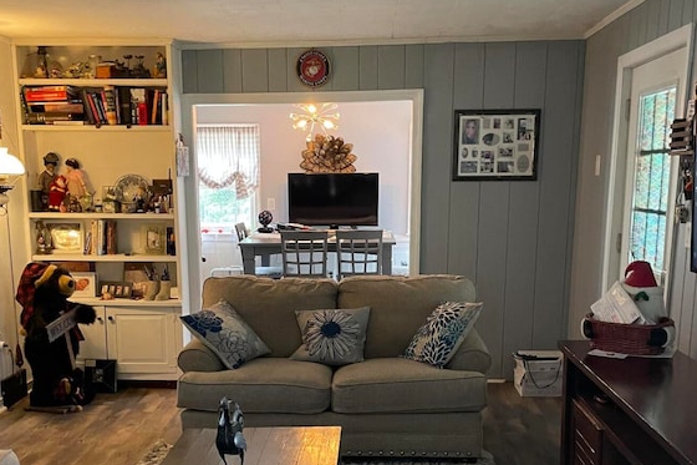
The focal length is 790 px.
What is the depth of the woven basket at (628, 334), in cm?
318.8
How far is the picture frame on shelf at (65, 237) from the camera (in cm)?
580.1
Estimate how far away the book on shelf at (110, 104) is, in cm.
556.6
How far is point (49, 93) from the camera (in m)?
5.512
